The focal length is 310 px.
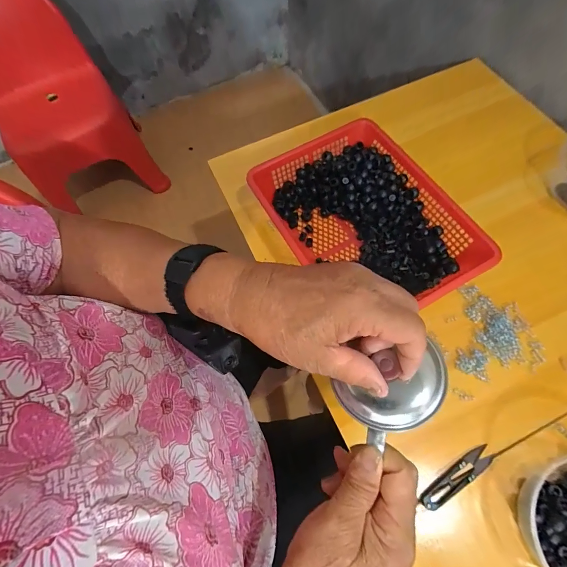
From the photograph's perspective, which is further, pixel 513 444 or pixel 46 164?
pixel 46 164

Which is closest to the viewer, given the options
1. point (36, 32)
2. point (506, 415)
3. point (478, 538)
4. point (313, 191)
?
point (478, 538)

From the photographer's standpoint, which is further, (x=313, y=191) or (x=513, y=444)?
(x=313, y=191)

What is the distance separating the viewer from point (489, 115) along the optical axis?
0.577m

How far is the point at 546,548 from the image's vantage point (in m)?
0.320

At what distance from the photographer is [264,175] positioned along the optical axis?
482 mm

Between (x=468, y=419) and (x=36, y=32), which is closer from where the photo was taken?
(x=468, y=419)

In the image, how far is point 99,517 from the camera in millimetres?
164

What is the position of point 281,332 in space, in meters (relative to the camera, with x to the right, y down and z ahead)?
(-0.001, 0.031, 0.197)

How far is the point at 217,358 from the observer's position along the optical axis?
0.247 metres

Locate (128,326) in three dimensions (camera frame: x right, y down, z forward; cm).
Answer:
(-12.5, 3.5, 25.3)

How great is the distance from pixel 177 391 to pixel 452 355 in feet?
1.146

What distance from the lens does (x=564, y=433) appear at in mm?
372

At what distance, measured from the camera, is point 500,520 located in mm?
345

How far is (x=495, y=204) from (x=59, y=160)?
125.0 centimetres

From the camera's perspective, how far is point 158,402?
247 mm

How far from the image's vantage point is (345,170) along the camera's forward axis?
1.605ft

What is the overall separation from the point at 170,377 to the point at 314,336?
0.475ft

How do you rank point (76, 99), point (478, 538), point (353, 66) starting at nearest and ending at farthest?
point (478, 538) < point (76, 99) < point (353, 66)

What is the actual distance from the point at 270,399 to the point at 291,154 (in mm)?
604

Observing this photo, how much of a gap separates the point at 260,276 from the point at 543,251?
0.483m

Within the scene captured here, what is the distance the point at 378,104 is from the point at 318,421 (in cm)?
56.4

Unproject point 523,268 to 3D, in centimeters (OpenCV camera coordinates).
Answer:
(35.3, -2.1, 46.3)
